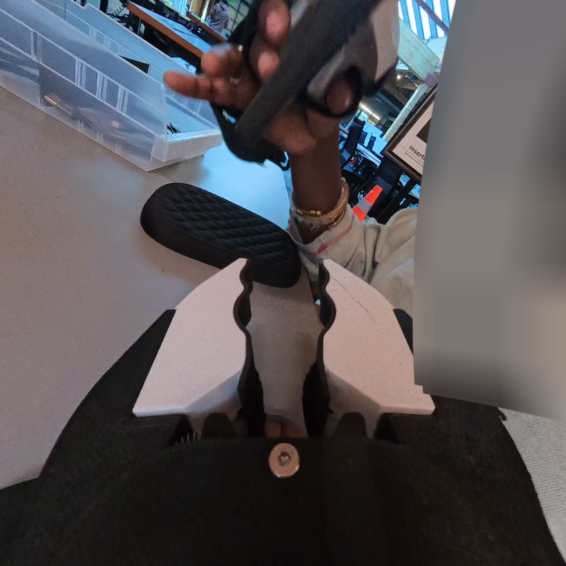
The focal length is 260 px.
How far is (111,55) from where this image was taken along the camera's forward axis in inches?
10.38

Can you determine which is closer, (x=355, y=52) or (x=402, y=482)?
(x=402, y=482)

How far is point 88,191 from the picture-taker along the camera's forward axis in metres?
0.252

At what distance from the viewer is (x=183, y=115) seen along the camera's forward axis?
462 mm

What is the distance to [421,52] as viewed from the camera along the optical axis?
4799 mm

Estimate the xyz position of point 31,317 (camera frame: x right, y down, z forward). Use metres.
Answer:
(-0.144, 0.020, 0.151)

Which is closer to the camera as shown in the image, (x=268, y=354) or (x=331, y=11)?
(x=331, y=11)

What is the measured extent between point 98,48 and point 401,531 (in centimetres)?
40.8

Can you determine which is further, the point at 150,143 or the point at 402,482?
the point at 150,143

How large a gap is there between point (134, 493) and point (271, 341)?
0.611 feet

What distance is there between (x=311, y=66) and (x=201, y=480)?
134 mm

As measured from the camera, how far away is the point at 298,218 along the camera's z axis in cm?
31.9

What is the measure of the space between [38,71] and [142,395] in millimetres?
413

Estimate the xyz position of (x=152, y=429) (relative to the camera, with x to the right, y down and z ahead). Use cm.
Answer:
(-2.9, 3.3, 5.9)

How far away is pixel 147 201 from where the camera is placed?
0.263 meters

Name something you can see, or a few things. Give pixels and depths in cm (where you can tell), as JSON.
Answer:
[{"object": "clear plastic bin", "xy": [78, 82]}, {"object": "grey table", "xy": [60, 273], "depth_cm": 17.9}]

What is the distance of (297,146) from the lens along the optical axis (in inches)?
8.90

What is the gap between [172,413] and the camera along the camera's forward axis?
0.204ft
